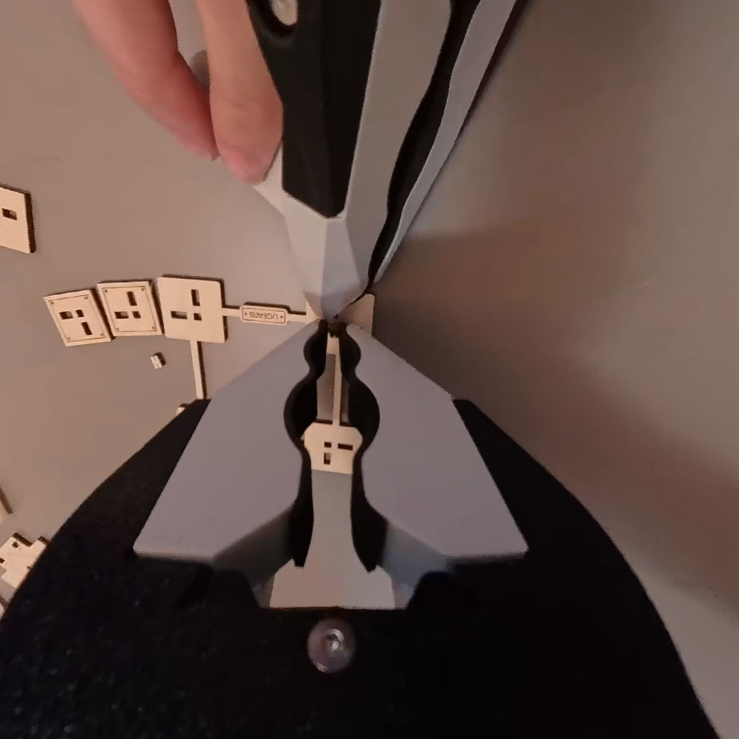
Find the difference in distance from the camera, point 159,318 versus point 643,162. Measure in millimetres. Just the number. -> 29
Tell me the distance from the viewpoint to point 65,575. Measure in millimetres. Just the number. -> 57
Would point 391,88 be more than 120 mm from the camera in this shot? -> No
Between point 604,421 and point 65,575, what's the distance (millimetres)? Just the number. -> 176
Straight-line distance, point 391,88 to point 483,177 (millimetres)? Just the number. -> 71
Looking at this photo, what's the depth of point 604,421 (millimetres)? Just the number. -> 167
